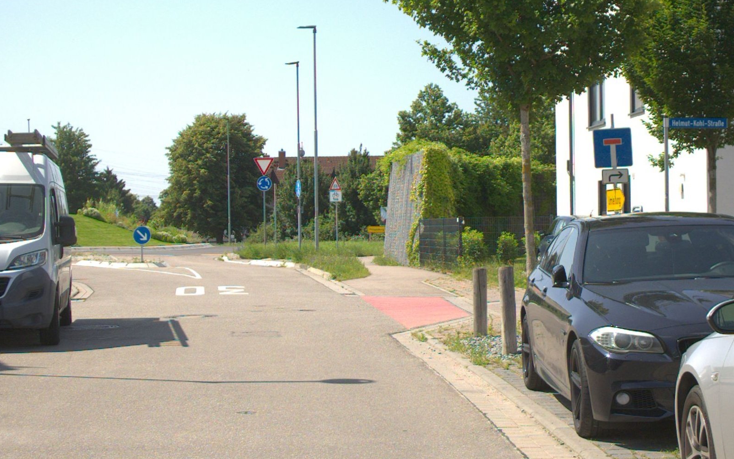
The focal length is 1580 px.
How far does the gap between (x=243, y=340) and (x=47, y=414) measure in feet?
24.2

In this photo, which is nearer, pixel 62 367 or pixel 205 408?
pixel 205 408

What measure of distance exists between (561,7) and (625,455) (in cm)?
867

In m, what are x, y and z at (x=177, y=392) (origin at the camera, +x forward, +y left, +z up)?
(13.67, 1.65, -1.41)

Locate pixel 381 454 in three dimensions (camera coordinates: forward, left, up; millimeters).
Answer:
(10067, -92, -1425)

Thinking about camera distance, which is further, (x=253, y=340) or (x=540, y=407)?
(x=253, y=340)

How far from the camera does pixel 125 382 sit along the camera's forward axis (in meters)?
14.4

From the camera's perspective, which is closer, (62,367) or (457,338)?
(62,367)

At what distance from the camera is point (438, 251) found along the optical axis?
47441 mm

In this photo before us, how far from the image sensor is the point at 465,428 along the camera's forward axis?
11321mm

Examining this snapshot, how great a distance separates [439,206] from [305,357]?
1285 inches

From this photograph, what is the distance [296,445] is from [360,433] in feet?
2.38

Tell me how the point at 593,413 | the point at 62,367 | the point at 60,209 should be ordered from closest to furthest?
the point at 593,413
the point at 62,367
the point at 60,209

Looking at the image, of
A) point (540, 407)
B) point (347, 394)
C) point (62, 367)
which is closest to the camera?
point (540, 407)

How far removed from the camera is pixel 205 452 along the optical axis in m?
10.2

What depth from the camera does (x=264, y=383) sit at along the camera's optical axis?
47.4ft

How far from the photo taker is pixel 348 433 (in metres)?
11.1

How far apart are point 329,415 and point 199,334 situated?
27.0 ft

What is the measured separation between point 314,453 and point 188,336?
10.3m

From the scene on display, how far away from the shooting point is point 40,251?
60.9ft

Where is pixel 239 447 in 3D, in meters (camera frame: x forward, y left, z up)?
(10.33, 0.84, -1.42)

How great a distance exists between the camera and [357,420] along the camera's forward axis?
11.7 meters

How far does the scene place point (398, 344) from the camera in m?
19.0
